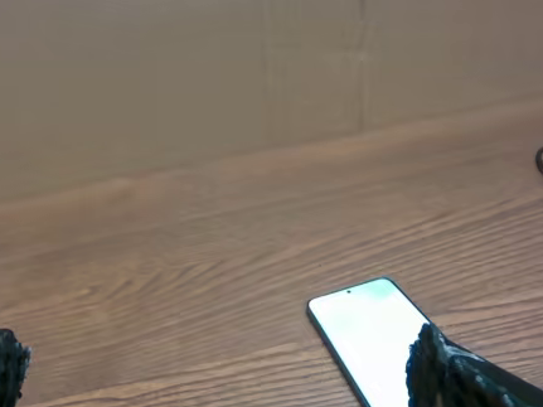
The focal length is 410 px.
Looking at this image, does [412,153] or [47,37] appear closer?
[47,37]

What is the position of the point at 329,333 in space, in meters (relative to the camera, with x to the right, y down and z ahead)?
(0.041, 0.095, 0.305)

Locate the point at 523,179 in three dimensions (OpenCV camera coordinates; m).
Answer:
(0.278, -0.027, 0.492)

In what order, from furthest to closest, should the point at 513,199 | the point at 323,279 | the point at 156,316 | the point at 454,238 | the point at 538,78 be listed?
the point at 538,78 → the point at 513,199 → the point at 454,238 → the point at 323,279 → the point at 156,316

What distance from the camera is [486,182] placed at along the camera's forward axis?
0.493m

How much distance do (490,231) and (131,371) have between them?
34.5 centimetres

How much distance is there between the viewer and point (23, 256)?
0.436 m

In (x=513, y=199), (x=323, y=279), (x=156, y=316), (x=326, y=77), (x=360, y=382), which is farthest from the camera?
(x=326, y=77)

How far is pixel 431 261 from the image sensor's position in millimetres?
380

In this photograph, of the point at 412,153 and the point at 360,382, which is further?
the point at 412,153

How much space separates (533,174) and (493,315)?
248 mm

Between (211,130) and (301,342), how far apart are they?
38.2cm

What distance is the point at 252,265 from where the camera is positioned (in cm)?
39.2

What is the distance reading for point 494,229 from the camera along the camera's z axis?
0.413 meters

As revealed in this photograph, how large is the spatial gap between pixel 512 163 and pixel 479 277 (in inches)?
9.19

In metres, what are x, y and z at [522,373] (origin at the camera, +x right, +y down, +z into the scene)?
(0.158, 0.109, 0.279)

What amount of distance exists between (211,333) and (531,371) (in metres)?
0.217

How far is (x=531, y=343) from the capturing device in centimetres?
29.9

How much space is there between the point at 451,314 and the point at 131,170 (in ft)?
1.516

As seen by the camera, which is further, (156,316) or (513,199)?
(513,199)

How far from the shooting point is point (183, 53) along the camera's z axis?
0.549 metres

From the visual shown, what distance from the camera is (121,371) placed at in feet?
0.961

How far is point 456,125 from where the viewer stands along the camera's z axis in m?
0.648
